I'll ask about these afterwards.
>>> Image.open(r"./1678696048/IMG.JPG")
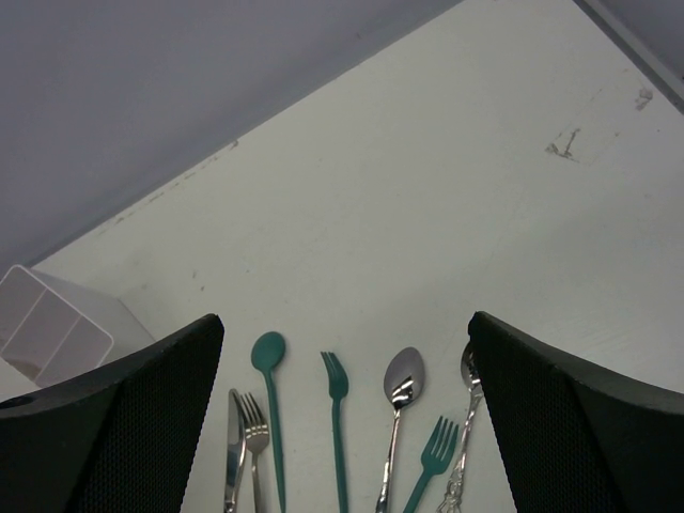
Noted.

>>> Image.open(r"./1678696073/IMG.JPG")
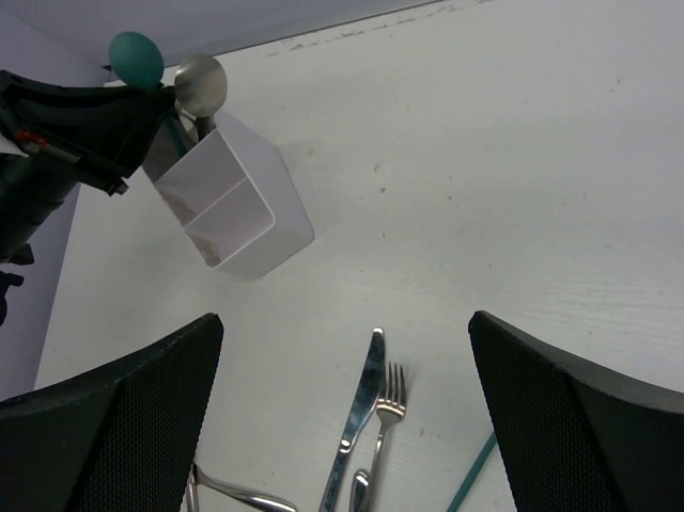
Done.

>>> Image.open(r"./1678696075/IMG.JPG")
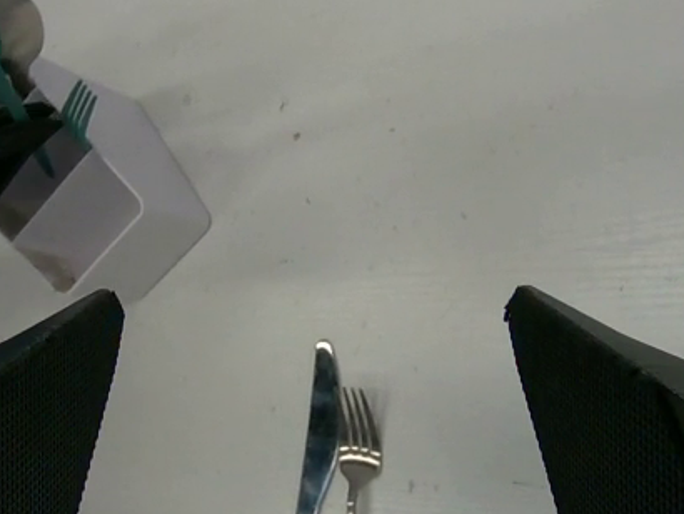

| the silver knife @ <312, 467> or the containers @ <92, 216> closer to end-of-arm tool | The silver knife |
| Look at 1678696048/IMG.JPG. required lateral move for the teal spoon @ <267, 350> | Left |
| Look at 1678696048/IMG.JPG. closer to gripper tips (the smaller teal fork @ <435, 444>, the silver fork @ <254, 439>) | The smaller teal fork |
